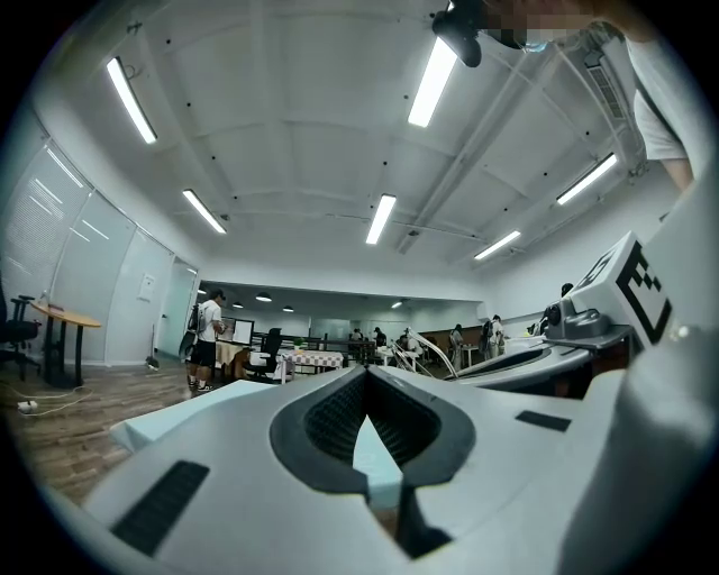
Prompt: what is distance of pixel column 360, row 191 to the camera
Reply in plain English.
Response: Its depth is about 2.86 metres.

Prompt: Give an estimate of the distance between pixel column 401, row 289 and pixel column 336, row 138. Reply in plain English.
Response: Just about 3.35 metres.

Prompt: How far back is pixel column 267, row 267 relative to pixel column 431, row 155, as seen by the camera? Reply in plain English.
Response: Something like 1.76 metres.

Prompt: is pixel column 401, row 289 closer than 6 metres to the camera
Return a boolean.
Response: True

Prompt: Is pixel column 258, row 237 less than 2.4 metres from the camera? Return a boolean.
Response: False

